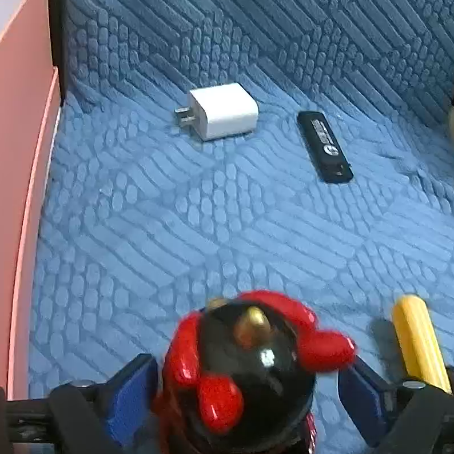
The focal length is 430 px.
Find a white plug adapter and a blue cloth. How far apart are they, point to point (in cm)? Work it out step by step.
White plug adapter: at (217, 112), depth ~ 30.8 cm
Blue cloth: at (354, 14), depth ~ 31.1 cm
Difference in the image plane ~ 14.8 cm
Depth difference = 31.1 - 30.8 = 0.3 cm
Straight-line distance = sqrt(difference in the image plane**2 + depth difference**2) = sqrt(14.8**2 + 0.3**2) = 14.8 cm
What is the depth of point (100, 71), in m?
0.309
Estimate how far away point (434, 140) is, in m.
0.382
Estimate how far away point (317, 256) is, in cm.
27.4
